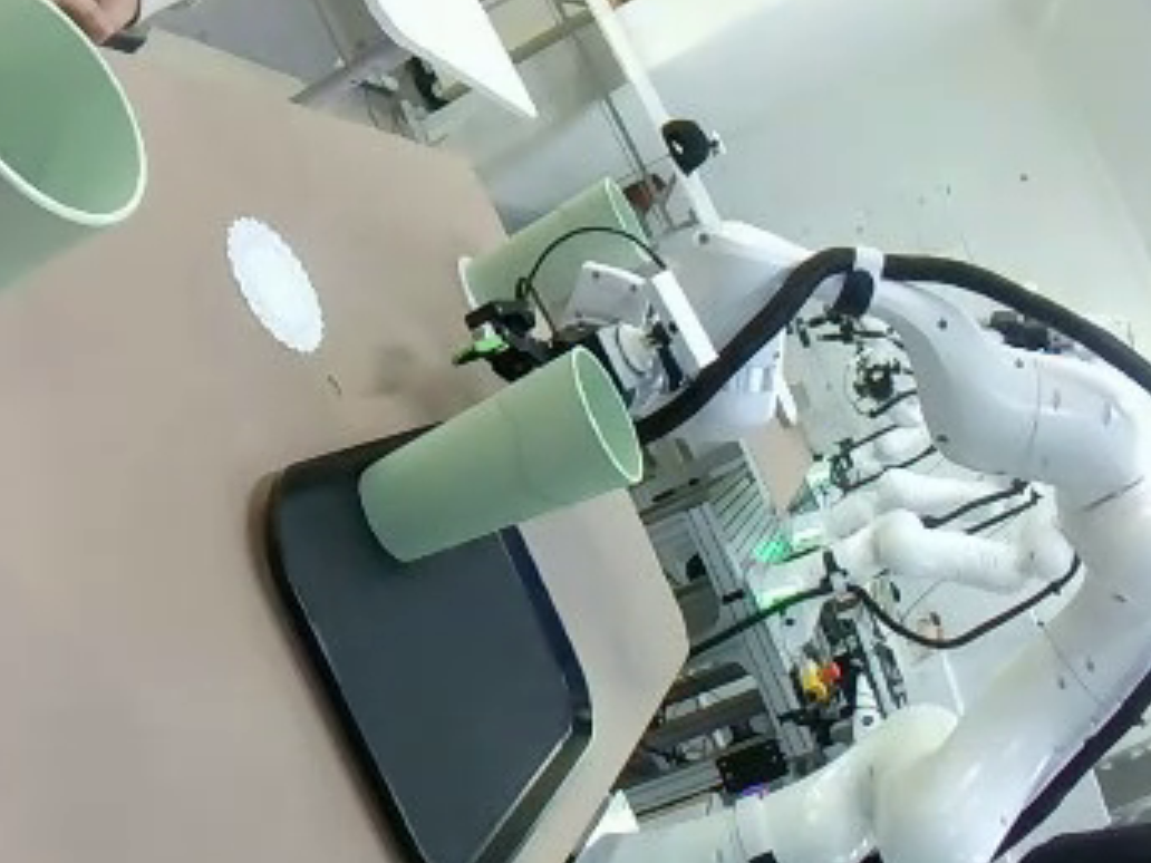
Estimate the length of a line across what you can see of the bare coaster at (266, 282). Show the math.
Real span ~ 9.8 cm
Edges: (241, 218), (308, 352)
Span in pixels = sqrt((308 - 241)**2 + (352 - 218)**2) = 150 px
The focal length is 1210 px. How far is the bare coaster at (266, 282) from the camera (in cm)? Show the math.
Depth = focal length * real span / span in pixels = 1210 * 9.8 / 150 = 79.1 cm
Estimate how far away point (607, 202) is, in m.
1.02
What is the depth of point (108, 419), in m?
0.55
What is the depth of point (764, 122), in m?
5.02
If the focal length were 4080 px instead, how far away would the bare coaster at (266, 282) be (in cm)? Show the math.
Depth = focal length * real span / span in pixels = 4080 * 9.8 / 150 = 266.6 cm
